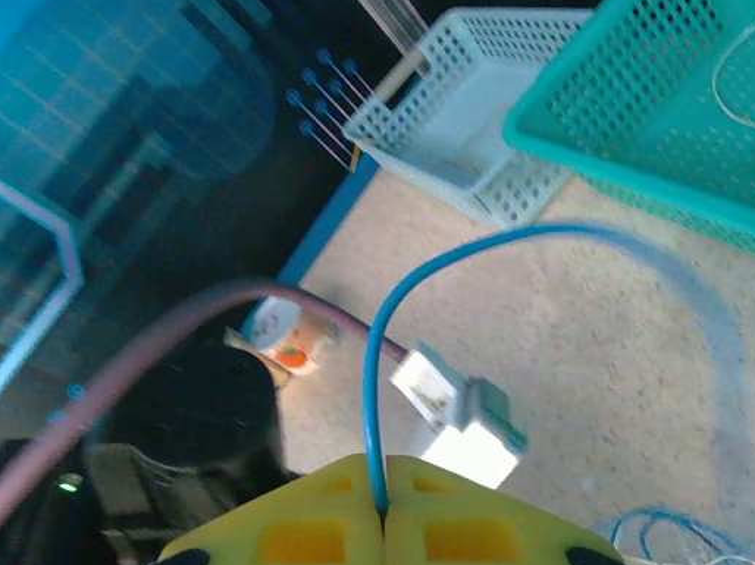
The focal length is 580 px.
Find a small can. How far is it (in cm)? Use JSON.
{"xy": [297, 339], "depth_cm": 59.0}
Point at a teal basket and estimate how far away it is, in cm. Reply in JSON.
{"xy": [625, 109], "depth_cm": 48.6}
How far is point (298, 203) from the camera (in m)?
0.811
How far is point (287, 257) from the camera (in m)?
0.818
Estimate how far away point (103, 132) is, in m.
0.653
